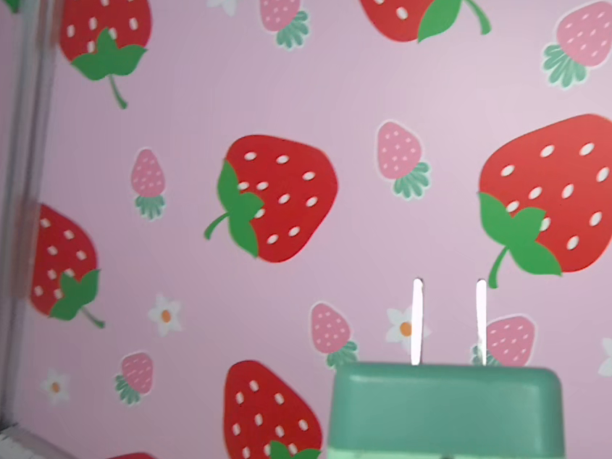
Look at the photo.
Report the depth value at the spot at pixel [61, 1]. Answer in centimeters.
87.5 centimeters.
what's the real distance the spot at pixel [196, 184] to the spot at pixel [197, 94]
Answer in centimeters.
11.8 centimeters.
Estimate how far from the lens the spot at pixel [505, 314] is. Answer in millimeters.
562 millimeters.
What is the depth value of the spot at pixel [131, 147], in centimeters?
84.1 centimeters.
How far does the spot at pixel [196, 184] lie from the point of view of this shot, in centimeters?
78.7 centimeters.
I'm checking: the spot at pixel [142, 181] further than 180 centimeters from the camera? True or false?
False.
